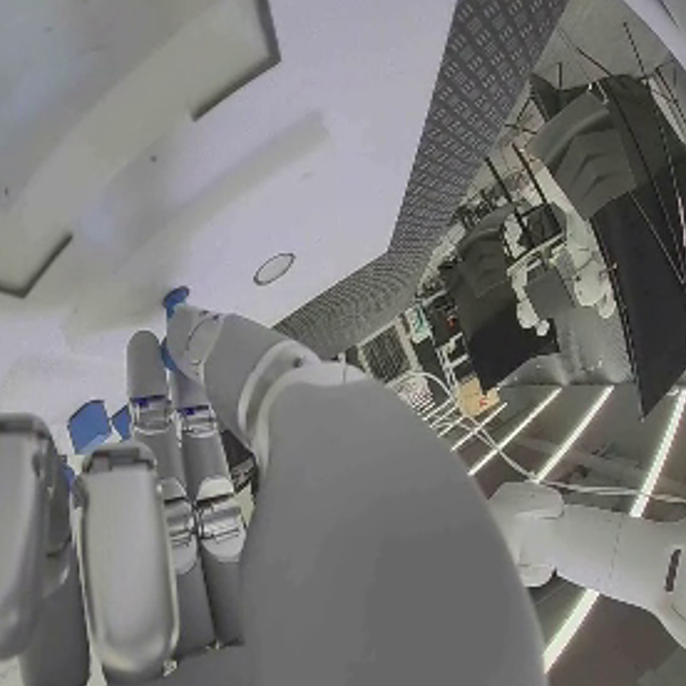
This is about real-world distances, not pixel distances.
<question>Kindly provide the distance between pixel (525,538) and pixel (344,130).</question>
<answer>18.0 inches.</answer>
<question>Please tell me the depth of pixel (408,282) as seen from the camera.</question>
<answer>17.4 inches.</answer>
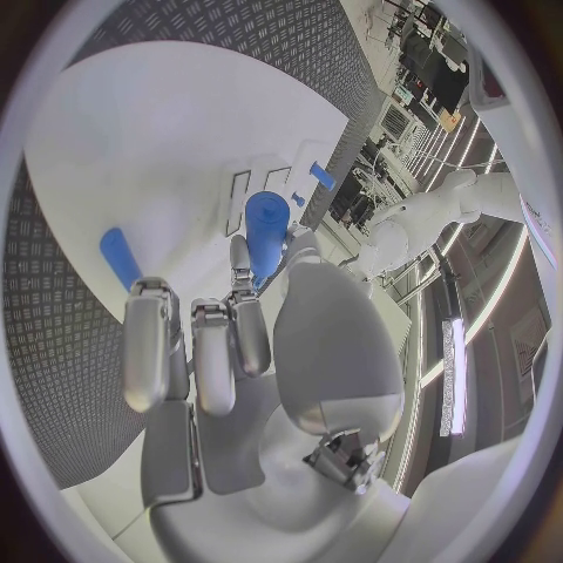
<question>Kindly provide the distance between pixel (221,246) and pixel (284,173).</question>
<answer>3.7 inches.</answer>
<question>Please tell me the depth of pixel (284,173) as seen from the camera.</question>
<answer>5.6 inches.</answer>
